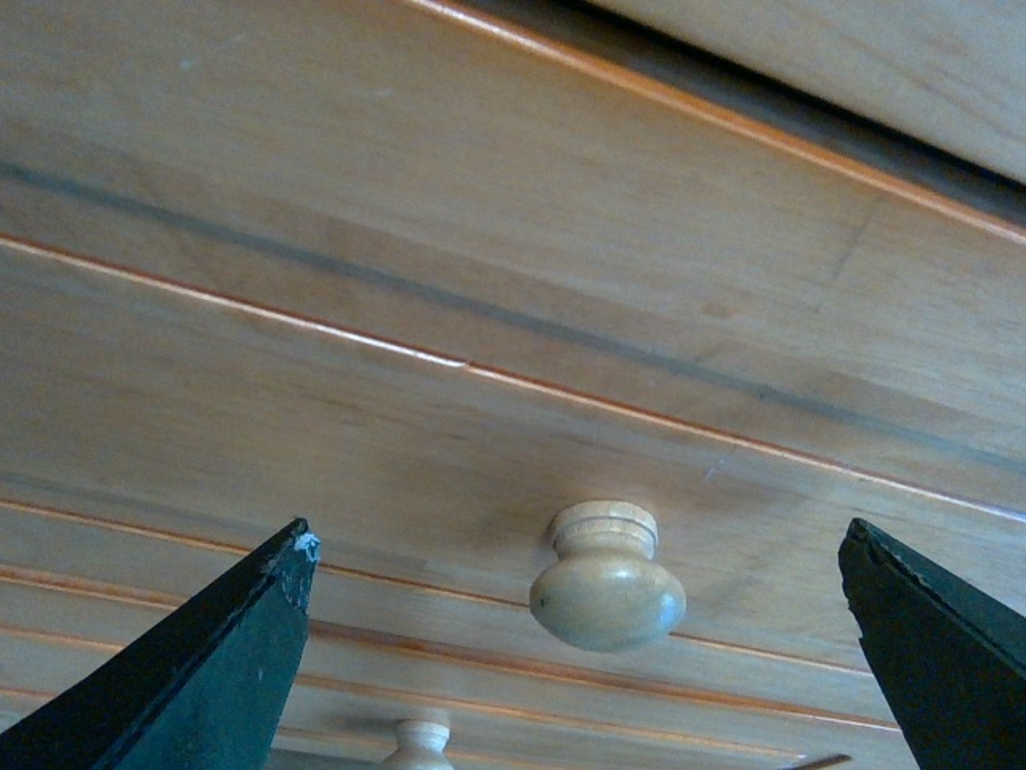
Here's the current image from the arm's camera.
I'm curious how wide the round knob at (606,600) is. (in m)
0.02 meters wide.

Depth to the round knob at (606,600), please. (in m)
Its depth is about 0.10 meters.

